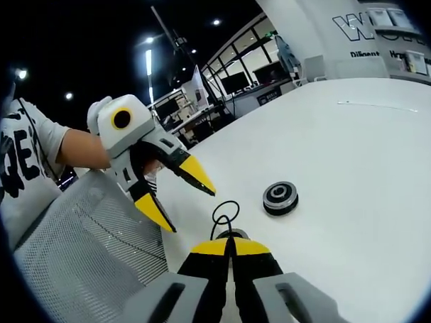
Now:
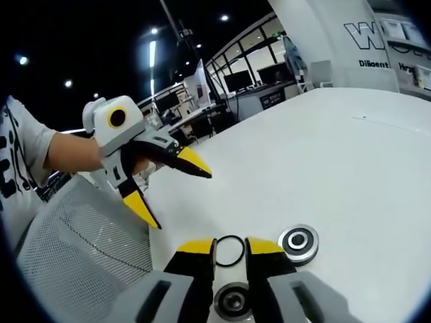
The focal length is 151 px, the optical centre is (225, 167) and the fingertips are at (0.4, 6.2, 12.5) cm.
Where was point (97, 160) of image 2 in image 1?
[106, 159]
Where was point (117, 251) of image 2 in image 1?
[131, 238]
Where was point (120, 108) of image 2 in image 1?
[124, 109]
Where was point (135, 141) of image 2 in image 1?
[143, 142]
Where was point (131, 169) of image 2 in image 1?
[141, 169]
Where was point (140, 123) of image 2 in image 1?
[148, 123]
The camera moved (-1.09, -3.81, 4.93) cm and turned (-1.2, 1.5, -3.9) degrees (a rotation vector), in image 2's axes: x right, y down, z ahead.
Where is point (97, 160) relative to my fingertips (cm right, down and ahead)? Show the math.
Same point in image 1: (106, 159)
Lens distortion: too large to triangulate
Estimated depth: about 18.4 cm
Right of the camera: about -21.2 cm
Down from the camera: about -1.2 cm
Offset = (right, down, depth) - fingertips = (-21.2, -1.2, 18.4) - (0.4, 6.2, 12.5) = (-21.6, -7.4, 5.9) cm
Is that point where the fingertips would close? no
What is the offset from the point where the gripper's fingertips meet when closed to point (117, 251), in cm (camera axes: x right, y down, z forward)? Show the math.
Same point in image 1: (131, 238)
Lens distortion: too large to triangulate
Estimated depth: about 16.7 cm
Right of the camera: about -17.3 cm
Down from the camera: about 13.5 cm
Offset = (right, down, depth) - fingertips = (-17.3, 13.5, 16.7) - (0.4, 6.2, 12.5) = (-17.7, 7.3, 4.2) cm
Is that point where the fingertips would close? no
